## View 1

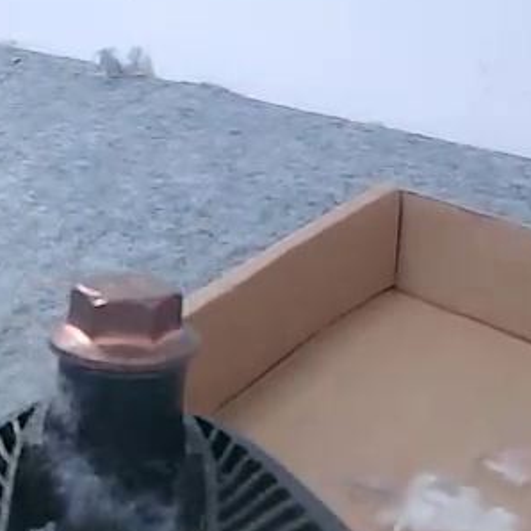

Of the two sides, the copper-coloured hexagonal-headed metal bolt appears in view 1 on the left.
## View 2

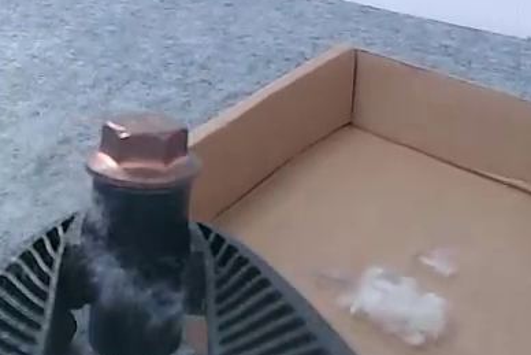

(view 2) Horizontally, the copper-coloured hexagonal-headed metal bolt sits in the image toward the left.
